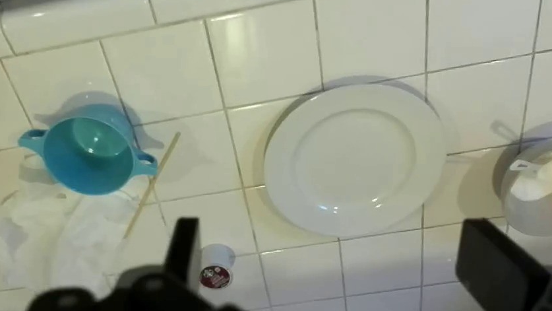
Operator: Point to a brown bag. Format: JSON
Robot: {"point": null}
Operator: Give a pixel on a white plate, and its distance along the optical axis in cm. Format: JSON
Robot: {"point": [356, 159], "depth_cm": 59.0}
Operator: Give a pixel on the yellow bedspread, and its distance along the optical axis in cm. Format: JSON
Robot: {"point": null, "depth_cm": null}
